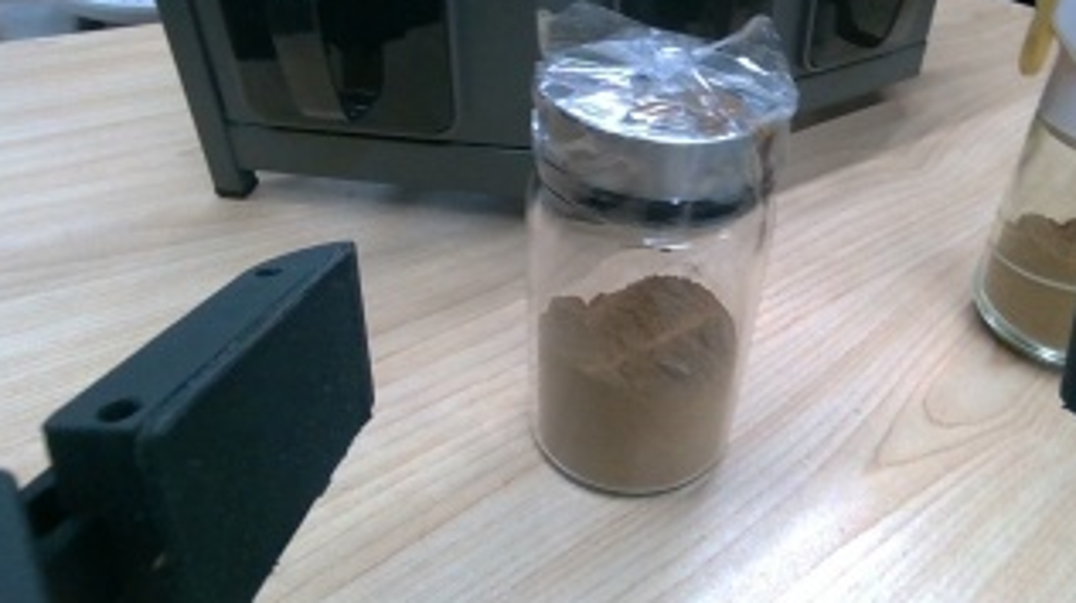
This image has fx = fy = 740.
The actual length of the foil-topped jar is close to 0.121 m.
The physical width of the foil-topped jar comes out to 0.056 m.
